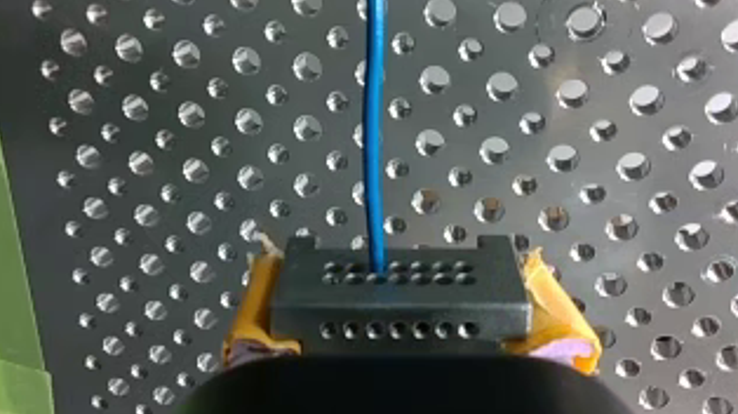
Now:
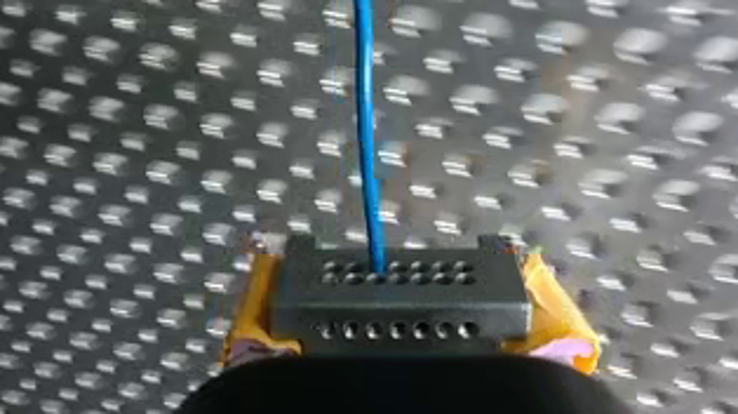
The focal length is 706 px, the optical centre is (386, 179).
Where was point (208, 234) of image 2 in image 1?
hidden
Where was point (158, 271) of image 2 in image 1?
hidden
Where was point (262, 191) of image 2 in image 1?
hidden
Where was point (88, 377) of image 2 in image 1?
out of view
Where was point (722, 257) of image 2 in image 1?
out of view
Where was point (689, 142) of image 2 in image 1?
out of view
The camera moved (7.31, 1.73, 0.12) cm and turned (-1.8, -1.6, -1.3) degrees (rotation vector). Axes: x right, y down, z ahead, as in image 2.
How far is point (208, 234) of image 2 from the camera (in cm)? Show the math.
Same point in image 1: hidden, so can't triangulate
Depth ≈ 24.3 cm
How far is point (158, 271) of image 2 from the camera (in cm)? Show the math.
Same point in image 1: hidden, so can't triangulate
Depth ≈ 25.6 cm
